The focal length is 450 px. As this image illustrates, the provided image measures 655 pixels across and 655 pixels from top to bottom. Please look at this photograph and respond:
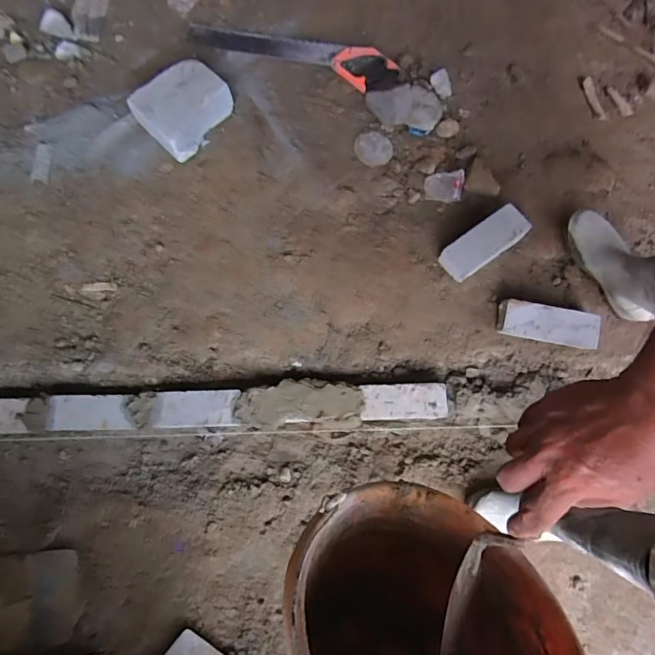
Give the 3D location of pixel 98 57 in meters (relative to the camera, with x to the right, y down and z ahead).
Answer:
(-0.598, -0.707, 1.178)

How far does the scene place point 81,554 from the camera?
0.926 metres

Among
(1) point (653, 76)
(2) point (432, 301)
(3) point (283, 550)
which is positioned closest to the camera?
(3) point (283, 550)

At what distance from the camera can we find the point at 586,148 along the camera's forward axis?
109.5 centimetres

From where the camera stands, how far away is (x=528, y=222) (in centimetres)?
101.2

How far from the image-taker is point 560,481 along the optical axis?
1.078 ft

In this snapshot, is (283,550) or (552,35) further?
(552,35)

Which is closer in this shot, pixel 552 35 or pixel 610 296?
pixel 610 296

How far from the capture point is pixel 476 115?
1144 millimetres

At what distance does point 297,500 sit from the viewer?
95.5cm

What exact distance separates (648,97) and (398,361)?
0.933 metres

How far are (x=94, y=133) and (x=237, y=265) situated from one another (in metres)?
0.485

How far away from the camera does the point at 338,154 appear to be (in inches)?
43.76

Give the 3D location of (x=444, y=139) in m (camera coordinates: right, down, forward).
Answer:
(0.294, -0.473, 1.135)

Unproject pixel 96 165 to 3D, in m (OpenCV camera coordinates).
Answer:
(-0.551, -0.388, 1.076)

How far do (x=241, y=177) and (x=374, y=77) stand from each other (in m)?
0.435

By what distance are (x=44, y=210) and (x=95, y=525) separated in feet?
2.356

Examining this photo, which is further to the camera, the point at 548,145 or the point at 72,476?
the point at 548,145

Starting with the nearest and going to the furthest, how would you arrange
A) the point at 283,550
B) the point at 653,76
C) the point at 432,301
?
the point at 283,550 < the point at 432,301 < the point at 653,76

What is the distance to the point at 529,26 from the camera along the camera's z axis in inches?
47.35

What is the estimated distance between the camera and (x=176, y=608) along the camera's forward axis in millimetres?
901

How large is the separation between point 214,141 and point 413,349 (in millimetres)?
689

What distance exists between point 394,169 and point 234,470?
2.620 ft
